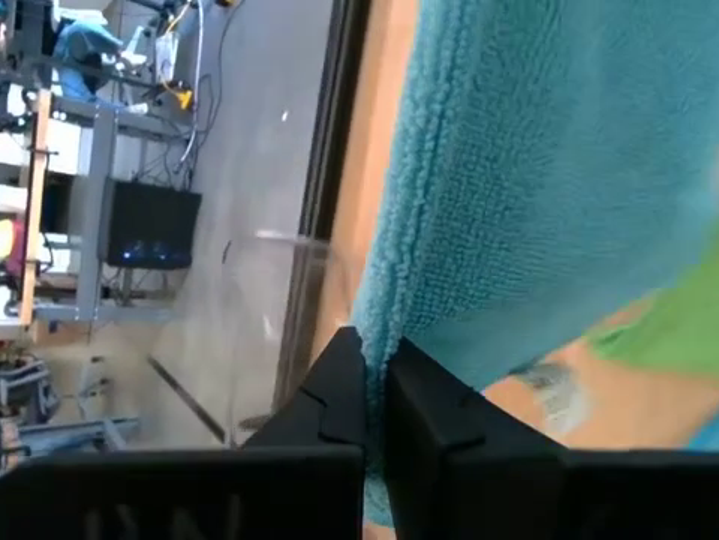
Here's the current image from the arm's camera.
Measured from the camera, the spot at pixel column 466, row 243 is 10.5 cm away.
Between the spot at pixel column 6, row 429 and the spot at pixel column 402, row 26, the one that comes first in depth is the spot at pixel column 402, row 26.
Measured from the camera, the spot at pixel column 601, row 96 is 11.9 cm away.
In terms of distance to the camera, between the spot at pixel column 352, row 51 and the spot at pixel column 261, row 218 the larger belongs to the spot at pixel column 261, row 218.
